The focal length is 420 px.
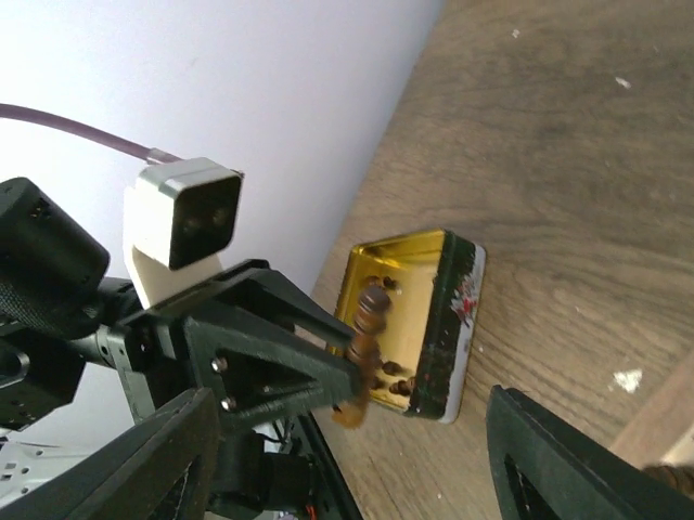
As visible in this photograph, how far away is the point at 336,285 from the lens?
25.58 inches

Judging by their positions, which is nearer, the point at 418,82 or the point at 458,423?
the point at 458,423

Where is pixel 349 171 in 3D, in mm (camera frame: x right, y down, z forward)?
(8, -156, 751)

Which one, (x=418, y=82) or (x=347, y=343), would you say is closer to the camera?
(x=347, y=343)

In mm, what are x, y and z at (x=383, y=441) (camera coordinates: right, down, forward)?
(40, 191, 442)

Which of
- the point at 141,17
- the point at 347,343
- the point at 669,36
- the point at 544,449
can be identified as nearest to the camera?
the point at 544,449

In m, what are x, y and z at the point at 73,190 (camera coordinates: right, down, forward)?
(-0.391, -0.101, 0.603)

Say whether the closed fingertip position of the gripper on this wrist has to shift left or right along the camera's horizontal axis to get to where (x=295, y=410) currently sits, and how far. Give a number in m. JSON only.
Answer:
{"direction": "left", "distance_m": 0.024}

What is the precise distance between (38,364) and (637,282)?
0.379 metres

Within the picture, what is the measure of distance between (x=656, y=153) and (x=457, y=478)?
292 millimetres

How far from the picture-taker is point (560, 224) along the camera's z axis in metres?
0.345

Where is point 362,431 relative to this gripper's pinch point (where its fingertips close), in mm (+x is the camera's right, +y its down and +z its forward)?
(18, 159, 380)

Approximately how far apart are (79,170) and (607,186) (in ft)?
2.126

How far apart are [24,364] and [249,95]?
0.526 meters

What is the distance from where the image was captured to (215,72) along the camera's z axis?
0.632m

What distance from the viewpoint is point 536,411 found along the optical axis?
0.076 m

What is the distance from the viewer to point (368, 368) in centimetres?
18.0

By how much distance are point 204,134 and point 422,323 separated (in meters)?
0.446

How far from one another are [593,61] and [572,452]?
1.360 feet

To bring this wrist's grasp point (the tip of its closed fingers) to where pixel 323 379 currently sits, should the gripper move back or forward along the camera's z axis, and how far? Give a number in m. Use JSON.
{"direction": "forward", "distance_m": 0.085}

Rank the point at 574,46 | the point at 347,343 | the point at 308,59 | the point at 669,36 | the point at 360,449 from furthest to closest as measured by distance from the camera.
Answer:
the point at 308,59
the point at 360,449
the point at 574,46
the point at 669,36
the point at 347,343

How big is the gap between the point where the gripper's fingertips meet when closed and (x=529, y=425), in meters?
0.038

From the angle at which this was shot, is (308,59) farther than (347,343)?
Yes

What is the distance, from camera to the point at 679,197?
0.274 m

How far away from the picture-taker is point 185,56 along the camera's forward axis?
2.011 ft

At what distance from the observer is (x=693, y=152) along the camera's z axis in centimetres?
27.6

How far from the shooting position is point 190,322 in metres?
0.184
